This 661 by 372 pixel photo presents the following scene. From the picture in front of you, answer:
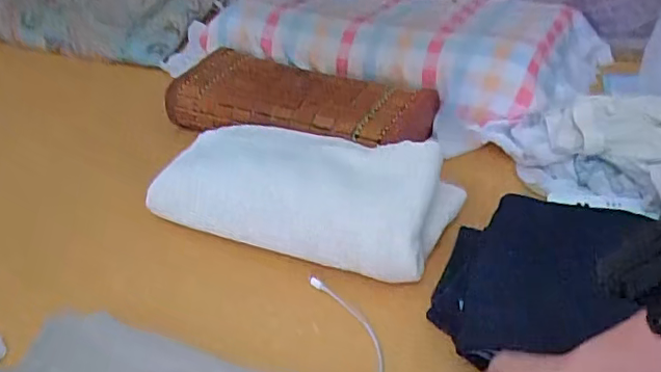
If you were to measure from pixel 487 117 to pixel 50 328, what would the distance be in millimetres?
611

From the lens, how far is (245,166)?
0.720 metres

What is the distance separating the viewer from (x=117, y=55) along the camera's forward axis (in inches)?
42.63

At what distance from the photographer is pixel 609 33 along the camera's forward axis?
3.319 feet

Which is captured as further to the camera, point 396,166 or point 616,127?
point 616,127

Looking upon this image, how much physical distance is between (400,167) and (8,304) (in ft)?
1.509

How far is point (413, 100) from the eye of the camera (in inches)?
33.09

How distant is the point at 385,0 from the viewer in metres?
1.037

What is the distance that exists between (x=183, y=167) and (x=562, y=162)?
0.479 metres

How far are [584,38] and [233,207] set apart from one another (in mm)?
676

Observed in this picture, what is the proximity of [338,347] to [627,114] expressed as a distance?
47.4 cm

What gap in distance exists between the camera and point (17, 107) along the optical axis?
93.5cm

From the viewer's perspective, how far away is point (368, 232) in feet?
2.149

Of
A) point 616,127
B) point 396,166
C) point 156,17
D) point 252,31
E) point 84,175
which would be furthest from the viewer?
point 156,17

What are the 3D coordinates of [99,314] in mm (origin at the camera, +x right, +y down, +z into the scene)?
(-245, 136, 636)

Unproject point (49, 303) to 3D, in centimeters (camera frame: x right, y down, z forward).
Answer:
(-31.0, 13.0, 66.0)

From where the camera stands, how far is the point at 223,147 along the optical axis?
759 millimetres

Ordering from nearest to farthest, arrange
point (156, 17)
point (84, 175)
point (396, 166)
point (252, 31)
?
point (396, 166)
point (84, 175)
point (252, 31)
point (156, 17)

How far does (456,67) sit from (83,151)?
54.4 cm

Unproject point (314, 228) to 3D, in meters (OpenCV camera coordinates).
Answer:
(-0.018, 0.047, 0.668)

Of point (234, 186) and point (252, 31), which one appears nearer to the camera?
point (234, 186)

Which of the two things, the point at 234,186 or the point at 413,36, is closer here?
the point at 234,186

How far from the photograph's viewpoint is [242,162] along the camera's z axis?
72.5 centimetres
